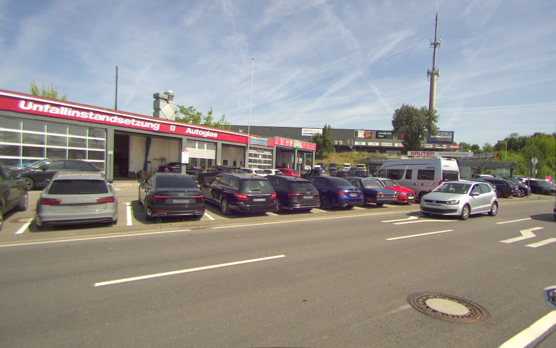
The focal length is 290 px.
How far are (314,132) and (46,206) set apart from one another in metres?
70.4

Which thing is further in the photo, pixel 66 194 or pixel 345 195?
pixel 345 195

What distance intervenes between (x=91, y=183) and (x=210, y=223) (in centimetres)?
337

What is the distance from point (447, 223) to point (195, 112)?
145ft

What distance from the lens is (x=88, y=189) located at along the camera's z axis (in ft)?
25.2

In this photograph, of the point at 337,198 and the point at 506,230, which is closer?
the point at 506,230

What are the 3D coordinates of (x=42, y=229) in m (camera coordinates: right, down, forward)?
(-5.77, 1.24, 6.92)

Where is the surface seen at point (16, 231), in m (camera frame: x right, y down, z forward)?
(-6.14, 1.24, 6.65)

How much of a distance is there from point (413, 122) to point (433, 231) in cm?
6060

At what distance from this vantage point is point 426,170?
55.7ft

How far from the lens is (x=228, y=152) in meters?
35.2

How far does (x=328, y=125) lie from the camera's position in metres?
75.1

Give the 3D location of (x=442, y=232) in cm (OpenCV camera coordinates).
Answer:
(445, 149, 780)

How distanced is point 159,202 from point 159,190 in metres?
0.35

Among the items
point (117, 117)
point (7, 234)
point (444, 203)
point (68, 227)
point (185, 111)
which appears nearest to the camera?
point (7, 234)

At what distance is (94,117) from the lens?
18.0 meters

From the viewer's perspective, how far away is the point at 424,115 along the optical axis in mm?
63086

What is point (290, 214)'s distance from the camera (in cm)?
1035

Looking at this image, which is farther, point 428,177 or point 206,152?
point 206,152

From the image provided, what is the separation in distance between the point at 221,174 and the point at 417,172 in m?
14.0

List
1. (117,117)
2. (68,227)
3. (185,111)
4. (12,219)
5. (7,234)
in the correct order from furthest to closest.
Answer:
(185,111) → (117,117) → (12,219) → (68,227) → (7,234)

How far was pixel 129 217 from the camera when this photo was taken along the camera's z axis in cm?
921

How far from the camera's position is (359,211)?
1186cm
